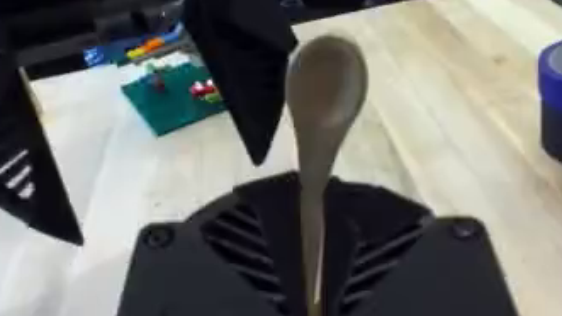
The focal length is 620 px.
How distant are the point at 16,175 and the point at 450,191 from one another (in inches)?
12.61

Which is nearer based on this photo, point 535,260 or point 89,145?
point 535,260

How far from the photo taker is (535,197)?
453mm

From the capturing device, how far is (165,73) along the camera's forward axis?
75.8 centimetres

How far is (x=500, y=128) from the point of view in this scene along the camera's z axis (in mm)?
540

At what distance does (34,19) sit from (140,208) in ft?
0.90

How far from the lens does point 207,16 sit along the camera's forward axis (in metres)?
0.32

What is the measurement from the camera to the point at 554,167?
47.8 cm

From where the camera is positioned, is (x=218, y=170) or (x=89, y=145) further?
(x=89, y=145)

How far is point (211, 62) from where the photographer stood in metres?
0.34

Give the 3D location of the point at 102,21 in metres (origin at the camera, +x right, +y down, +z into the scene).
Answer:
(-0.088, -0.068, 0.310)

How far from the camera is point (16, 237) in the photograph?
547mm

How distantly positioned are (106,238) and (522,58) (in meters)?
0.45

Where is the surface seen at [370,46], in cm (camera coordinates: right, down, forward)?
(11.0, -13.6, 74.9)

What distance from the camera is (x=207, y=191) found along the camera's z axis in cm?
54.6

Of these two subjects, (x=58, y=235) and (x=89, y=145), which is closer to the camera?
(x=58, y=235)

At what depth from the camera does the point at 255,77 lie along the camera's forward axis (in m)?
0.33

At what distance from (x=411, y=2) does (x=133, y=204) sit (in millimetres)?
504

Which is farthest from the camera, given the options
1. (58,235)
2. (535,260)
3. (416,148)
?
(416,148)

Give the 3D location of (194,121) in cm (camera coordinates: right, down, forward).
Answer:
(-9.2, -4.0, 66.7)

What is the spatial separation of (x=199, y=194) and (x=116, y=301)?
0.416 feet

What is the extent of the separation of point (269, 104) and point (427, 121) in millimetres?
280

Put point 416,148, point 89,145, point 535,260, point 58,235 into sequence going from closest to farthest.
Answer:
point 58,235, point 535,260, point 416,148, point 89,145
